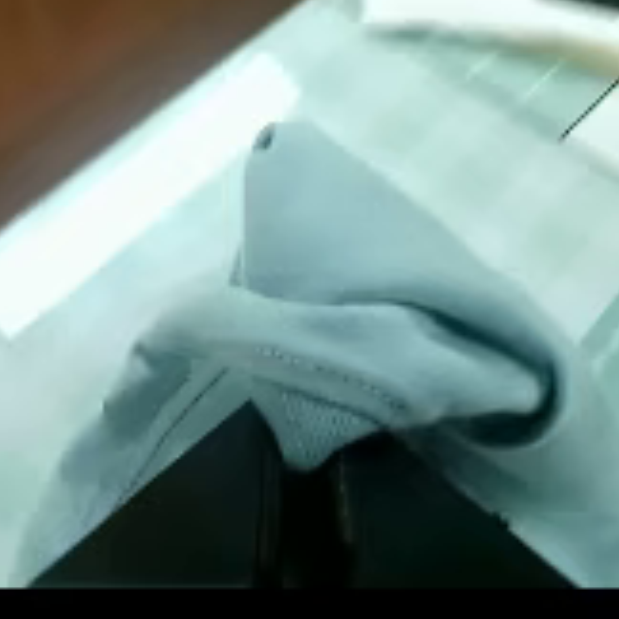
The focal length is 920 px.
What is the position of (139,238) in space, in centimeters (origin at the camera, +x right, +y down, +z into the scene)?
(-12.2, -5.1, 66.1)

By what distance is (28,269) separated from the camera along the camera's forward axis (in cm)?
64.4

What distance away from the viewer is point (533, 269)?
657 millimetres

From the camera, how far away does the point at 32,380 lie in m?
0.601

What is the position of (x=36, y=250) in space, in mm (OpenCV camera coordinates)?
(-194, -42, 653)

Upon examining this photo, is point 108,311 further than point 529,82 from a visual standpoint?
No

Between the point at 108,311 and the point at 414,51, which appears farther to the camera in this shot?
the point at 414,51

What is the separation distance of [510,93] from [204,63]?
0.830ft

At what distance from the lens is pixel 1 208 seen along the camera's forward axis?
2.197 ft

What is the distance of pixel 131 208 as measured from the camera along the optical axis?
2.212ft

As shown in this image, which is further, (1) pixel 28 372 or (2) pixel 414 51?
(2) pixel 414 51

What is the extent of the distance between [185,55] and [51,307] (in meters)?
0.256

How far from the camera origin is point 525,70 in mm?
760

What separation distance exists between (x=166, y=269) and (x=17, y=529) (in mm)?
200

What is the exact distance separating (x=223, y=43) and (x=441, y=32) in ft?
0.612

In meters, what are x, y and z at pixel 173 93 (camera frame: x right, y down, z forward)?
(-0.109, -0.174, 0.737)

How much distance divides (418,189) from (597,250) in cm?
13.9

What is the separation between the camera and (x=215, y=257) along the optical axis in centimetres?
65.4

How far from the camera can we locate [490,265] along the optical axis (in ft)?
2.156

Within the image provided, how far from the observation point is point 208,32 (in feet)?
2.527

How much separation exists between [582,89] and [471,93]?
0.304 ft
